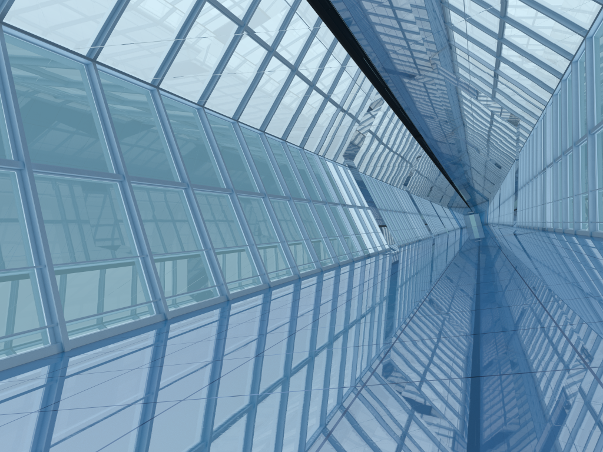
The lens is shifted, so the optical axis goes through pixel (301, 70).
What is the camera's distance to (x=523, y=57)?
11.9 m

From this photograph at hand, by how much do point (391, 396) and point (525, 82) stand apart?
1370 centimetres

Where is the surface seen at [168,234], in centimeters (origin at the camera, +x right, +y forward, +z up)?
(-986, 3701, -1217)

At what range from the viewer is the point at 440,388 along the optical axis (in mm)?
2205

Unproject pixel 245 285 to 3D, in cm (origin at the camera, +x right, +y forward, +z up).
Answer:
(-349, 3126, -1349)

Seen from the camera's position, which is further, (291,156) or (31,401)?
(291,156)

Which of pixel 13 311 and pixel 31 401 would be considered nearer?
pixel 31 401

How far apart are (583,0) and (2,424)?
34.3 ft

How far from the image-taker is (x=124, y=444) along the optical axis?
212 cm

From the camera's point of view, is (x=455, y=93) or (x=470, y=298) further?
(x=455, y=93)

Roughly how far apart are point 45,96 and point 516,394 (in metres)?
53.1

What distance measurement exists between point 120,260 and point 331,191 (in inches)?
1016

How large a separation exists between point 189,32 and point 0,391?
191 inches

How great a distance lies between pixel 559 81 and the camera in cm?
1593

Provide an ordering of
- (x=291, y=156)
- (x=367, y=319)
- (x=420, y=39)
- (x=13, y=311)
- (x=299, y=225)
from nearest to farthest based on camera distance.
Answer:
(x=367, y=319) < (x=420, y=39) < (x=299, y=225) < (x=291, y=156) < (x=13, y=311)

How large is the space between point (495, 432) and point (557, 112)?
17634mm

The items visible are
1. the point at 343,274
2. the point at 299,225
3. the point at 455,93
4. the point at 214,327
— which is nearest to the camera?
the point at 214,327

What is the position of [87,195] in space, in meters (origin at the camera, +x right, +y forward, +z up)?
(-18.49, 43.07, -10.75)

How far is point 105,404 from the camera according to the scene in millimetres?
2872

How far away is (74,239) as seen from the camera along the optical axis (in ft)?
138

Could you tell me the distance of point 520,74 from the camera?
13.3 m

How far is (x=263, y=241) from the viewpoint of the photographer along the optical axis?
31.3 metres

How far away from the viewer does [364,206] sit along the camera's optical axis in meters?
21.1
